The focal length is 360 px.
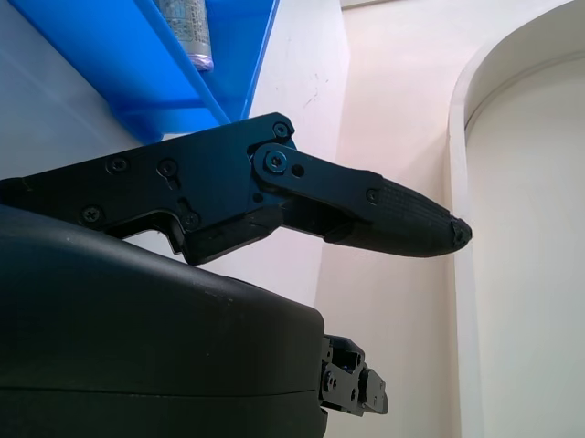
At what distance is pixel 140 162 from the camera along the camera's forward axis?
82mm

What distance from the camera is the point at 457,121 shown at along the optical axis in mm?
606

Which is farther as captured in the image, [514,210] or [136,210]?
[514,210]

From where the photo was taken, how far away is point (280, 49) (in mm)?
468

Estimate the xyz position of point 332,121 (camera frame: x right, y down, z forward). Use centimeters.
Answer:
(6.3, -19.2, 70.2)

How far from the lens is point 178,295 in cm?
6.3

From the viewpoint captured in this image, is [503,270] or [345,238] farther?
[503,270]

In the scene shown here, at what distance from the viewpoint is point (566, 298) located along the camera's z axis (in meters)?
0.573

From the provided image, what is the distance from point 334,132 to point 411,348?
42.1cm

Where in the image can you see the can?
(182, 28)

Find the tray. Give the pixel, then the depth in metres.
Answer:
(164, 74), 0.178 metres

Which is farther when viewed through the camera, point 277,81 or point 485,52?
point 485,52

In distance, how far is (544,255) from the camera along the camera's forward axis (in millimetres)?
615

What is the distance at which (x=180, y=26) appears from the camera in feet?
0.679

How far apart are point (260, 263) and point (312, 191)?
0.325 m

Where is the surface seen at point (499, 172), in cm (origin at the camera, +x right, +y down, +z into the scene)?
(40.2, -9.5, 72.0)

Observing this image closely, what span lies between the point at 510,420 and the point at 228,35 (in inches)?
23.84

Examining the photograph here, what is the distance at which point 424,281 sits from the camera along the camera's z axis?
0.570 metres
